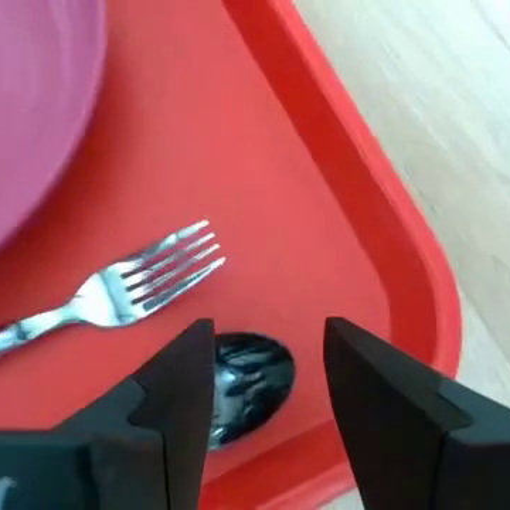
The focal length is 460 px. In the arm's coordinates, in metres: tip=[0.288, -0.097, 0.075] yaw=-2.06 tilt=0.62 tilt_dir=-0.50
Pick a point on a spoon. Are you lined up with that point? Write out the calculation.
Spoon: at (254, 361)
Where the gripper would land if lowered vertically: (250, 348)
Gap right in the image ≈ 0.001 m
Gap up in the image ≈ -0.005 m
Image right, in the arm's axes = (cos(yaw), sin(yaw)) = (cos(-2.06), sin(-2.06)) = (-0.470, -0.883)
Image up, in the arm's axes = (-sin(yaw), cos(yaw)) = (0.883, -0.470)
Move = gap right × image right + gap up × image up = 0.001 × (-0.470, -0.883) + (-0.005) × (0.883, -0.470) = (-0.005, 0.001) m
Target = tip + move = (0.288, -0.097) + (-0.005, 0.001) = (0.283, -0.096) m
Length of the move = √((-0.005)² + 0.001²) = 0.005 m
Lined up (within 0.02 m)? 0.005 < 0.02, so yes
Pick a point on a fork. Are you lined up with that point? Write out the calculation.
Fork: at (131, 289)
Where the gripper would land if lowered vertically: (250, 348)
Gap right in the image ≈ -0.049 m
Gap up in the image ≈ 0.025 m
Image right, in the arm's axes = (cos(yaw), sin(yaw)) = (cos(-2.06), sin(-2.06)) = (-0.470, -0.883)
Image up, in the arm's axes = (-sin(yaw), cos(yaw)) = (0.883, -0.470)
Move = gap right × image right + gap up × image up = -0.049 × (-0.470, -0.883) + 0.025 × (0.883, -0.470) = (0.045, 0.032) m
Target = tip + move = (0.288, -0.097) + (0.045, 0.032) = (0.333, -0.065) m
Length of the move = √(0.045² + 0.032²) = 0.055 m
Lined up (within 0.02 m)? 0.055 ≥ 0.02, so no
